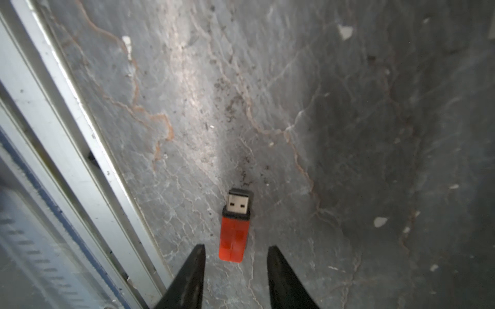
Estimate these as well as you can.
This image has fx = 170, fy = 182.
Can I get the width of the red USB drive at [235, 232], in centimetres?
1.7 cm.
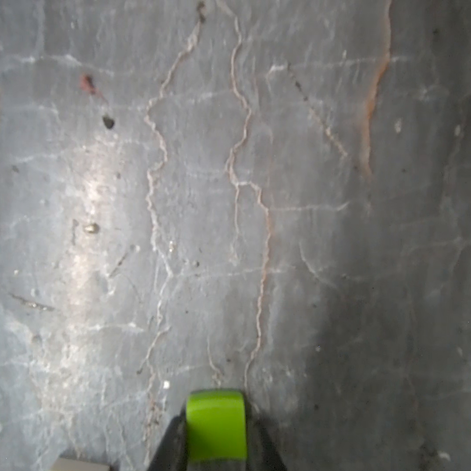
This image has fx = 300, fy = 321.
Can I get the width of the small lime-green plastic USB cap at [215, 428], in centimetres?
1.8 cm.
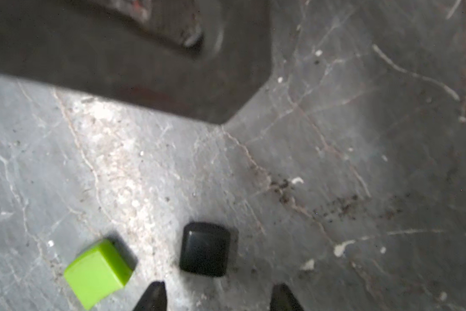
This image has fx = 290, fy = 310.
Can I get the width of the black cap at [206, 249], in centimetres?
1.7 cm.
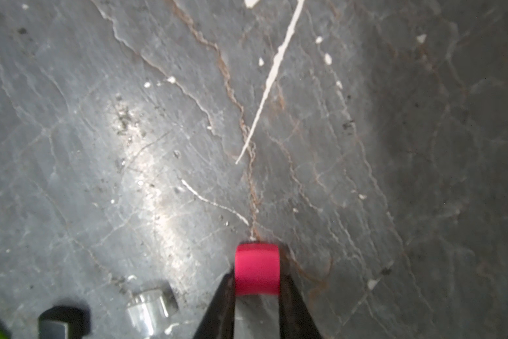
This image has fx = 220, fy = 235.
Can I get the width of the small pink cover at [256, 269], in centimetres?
1.8 cm.
